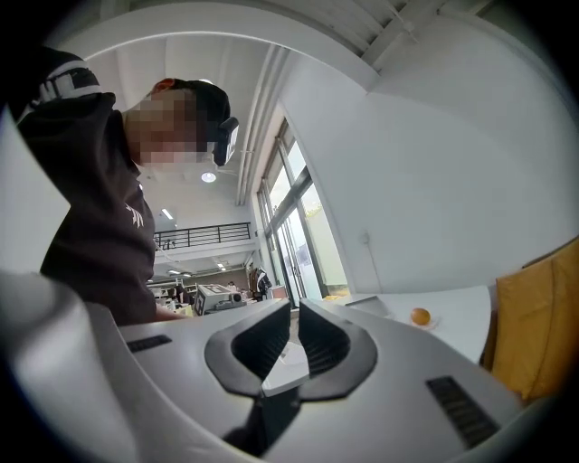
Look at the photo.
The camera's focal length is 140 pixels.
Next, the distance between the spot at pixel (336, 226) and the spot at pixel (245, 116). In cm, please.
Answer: Best guess: 397.7 cm.
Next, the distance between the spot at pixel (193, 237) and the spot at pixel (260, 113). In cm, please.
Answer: Best guess: 491.8 cm.
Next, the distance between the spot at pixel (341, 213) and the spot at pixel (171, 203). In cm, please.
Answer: Best guess: 672.3 cm.
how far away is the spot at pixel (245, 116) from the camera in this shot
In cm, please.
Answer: Maybe 307.7 cm.
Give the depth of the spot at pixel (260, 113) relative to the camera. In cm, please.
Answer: The camera is 274.9 cm from the spot at pixel (260, 113).
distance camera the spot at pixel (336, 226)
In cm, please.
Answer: It's about 154.2 cm away.
